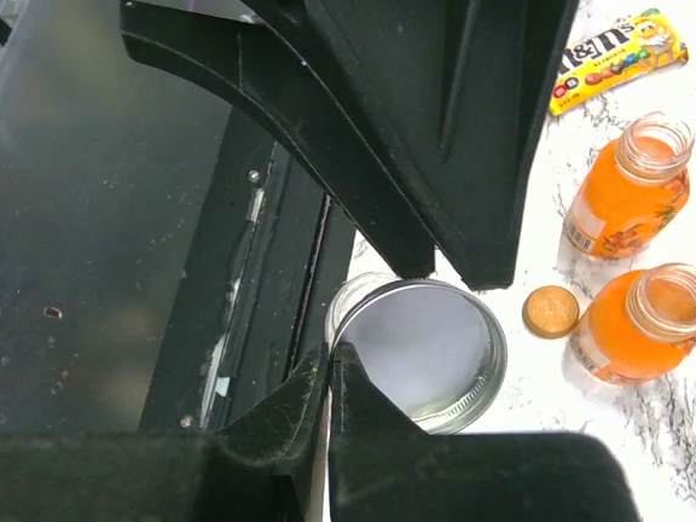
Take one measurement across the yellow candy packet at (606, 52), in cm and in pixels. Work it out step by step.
Actual size: about 4.9 cm
Edges: (599, 34), (620, 84)
Size in pixels = sqrt((620 - 599)^2 + (84 - 34)^2) = 54 px
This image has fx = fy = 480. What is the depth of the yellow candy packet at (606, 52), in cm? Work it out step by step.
Distance from the camera = focal length * actual size / size in pixels = 480 * 4.9 / 54 = 43.6 cm
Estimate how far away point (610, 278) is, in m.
0.365
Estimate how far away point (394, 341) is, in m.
0.144
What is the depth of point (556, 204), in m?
0.394
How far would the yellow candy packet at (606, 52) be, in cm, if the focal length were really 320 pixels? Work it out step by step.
Distance from the camera = focal length * actual size / size in pixels = 320 * 4.9 / 54 = 29.0 cm
